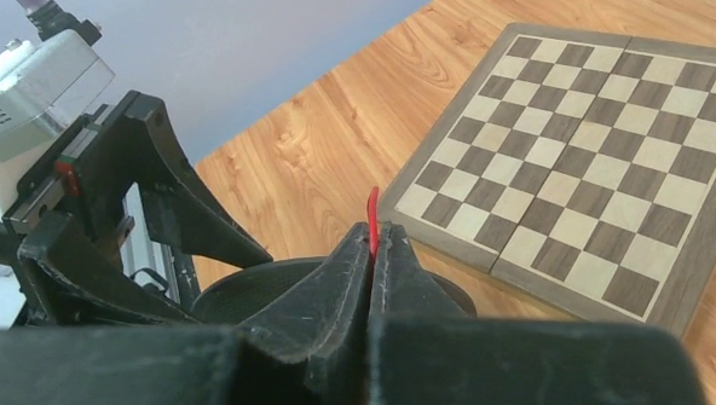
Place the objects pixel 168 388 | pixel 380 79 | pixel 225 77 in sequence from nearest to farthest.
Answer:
pixel 168 388
pixel 380 79
pixel 225 77

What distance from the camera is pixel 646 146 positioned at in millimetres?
424

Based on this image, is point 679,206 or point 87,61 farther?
point 679,206

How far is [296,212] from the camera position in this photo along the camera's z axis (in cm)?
60.3

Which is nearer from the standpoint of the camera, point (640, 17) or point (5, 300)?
point (5, 300)

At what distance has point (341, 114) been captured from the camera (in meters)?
0.663

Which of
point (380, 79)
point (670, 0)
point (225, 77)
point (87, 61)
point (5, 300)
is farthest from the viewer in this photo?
point (225, 77)

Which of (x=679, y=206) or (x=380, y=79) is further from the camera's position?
(x=380, y=79)

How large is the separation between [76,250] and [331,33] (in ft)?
1.890

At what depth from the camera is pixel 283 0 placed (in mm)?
674

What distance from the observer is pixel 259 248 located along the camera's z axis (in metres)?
0.314

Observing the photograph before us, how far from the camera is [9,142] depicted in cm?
19.9

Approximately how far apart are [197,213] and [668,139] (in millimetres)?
377

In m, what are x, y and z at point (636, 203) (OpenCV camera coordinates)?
(0.224, 0.001, 0.401)

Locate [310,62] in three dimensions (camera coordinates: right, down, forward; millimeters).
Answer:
(-68, -202, 742)

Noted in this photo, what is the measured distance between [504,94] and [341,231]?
0.734ft

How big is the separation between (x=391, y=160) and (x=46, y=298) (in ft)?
1.331

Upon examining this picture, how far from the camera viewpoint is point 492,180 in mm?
476

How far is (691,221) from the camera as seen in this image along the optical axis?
37.5 cm

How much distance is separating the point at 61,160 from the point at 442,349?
24.1 centimetres

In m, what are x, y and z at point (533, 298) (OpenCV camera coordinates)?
(0.138, 0.075, 0.403)

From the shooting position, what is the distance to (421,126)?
1.934 feet

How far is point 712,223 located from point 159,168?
14.99 inches
